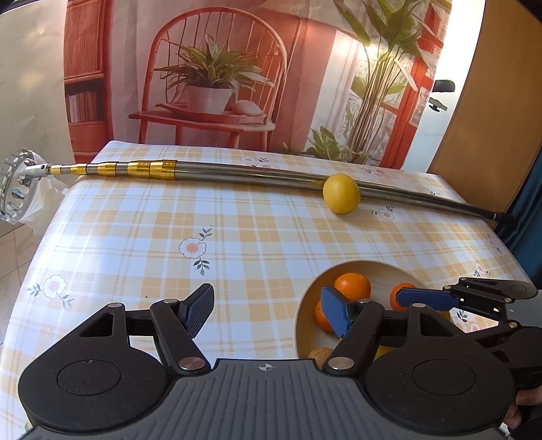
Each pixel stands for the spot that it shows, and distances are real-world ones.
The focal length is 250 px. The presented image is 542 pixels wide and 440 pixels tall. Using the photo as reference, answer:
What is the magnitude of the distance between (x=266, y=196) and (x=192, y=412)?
0.347 metres

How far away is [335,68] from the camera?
0.624 metres

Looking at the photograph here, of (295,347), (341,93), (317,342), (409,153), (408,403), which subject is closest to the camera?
(408,403)

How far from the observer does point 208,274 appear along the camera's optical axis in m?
0.256

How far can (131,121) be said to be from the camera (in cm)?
67.9

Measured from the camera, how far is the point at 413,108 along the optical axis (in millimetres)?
692

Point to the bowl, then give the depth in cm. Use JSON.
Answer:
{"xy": [305, 315], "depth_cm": 21.3}

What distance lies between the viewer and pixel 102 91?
0.588 m

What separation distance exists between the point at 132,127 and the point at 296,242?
0.697 meters

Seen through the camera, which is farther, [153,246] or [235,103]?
[235,103]

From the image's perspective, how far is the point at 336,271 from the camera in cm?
25.3

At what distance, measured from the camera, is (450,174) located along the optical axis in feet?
2.107

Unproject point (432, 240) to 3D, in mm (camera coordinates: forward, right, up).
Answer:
(378, 292, -21)

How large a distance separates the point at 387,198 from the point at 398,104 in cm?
49.3

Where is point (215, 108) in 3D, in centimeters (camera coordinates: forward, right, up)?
(69.4, -15.3, 36.3)

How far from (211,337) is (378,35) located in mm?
844

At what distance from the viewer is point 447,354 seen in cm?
5.2

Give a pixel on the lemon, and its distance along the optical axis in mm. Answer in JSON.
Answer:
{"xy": [341, 194], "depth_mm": 349}

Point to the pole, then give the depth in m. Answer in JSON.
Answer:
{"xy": [237, 171], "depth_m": 0.375}

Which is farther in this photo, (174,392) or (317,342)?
(317,342)
